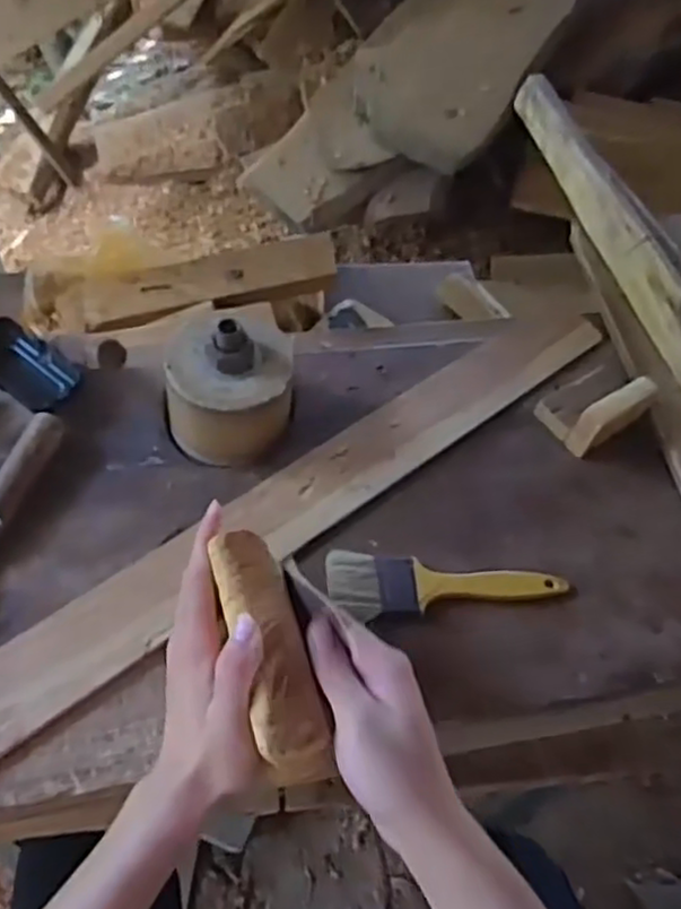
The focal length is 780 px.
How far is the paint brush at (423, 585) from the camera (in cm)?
57.3
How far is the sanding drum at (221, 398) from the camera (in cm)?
61.4
